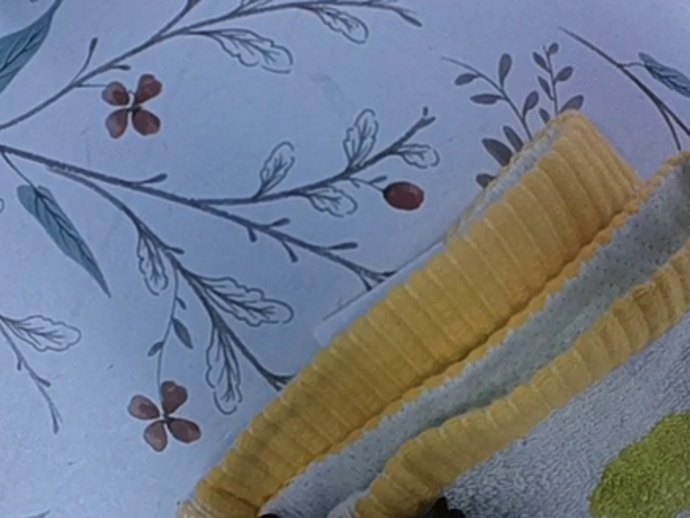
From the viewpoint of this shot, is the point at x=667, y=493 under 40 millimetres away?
no
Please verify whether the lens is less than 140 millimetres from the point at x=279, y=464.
yes
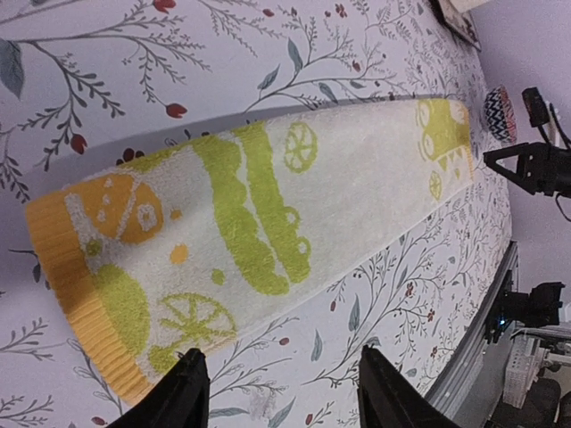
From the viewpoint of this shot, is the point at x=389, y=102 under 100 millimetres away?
no
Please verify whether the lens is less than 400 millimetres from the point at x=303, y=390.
yes
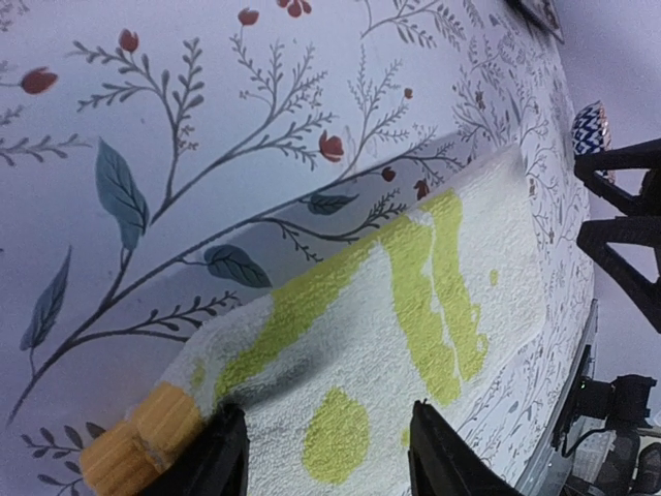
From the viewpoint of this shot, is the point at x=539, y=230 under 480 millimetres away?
yes
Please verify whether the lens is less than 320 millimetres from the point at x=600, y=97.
no
